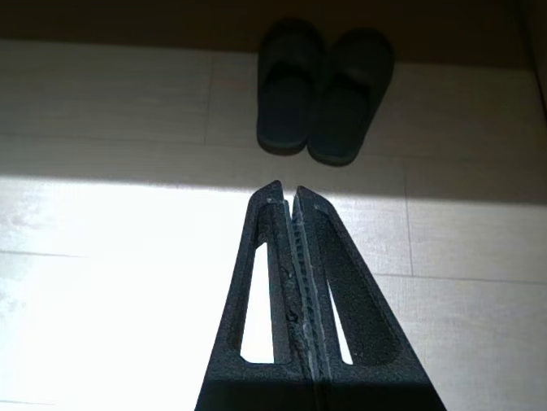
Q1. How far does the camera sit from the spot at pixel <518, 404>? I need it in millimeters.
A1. about 663 mm

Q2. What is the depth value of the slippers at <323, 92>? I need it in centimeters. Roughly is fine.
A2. about 84 cm

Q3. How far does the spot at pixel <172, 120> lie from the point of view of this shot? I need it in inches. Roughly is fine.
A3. about 32 in

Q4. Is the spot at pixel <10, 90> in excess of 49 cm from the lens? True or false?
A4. true

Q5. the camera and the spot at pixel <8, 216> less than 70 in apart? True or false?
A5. true

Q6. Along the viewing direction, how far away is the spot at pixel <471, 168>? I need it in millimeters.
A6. about 814 mm

